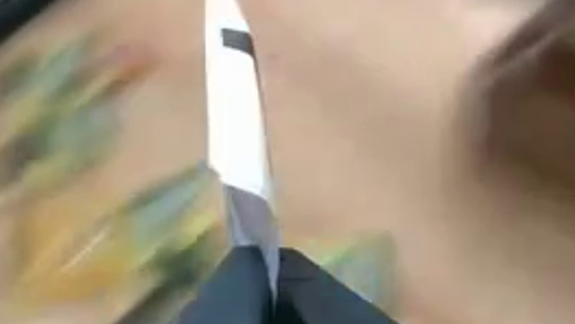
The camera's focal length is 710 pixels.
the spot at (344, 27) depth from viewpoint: 48.5 cm
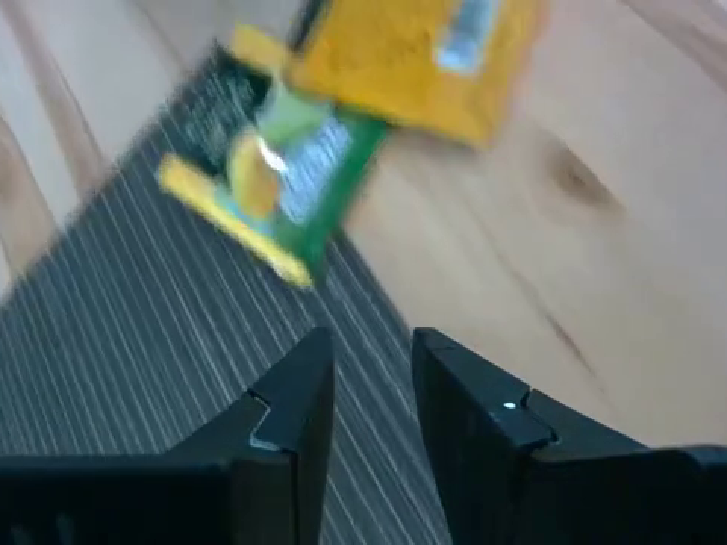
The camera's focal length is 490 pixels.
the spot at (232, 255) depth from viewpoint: 17.6 cm
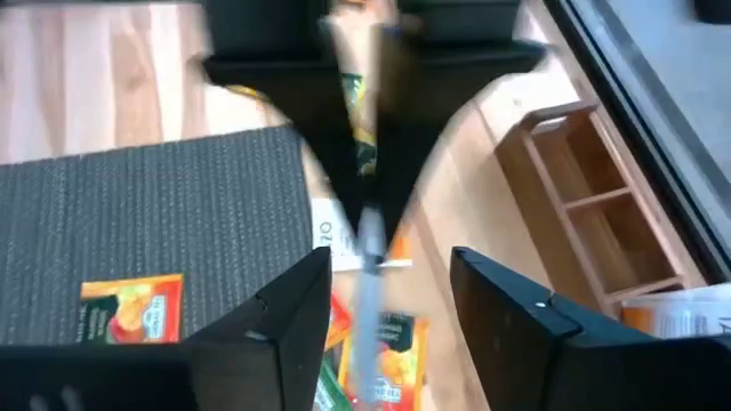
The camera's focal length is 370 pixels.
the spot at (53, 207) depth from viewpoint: 31.9 cm
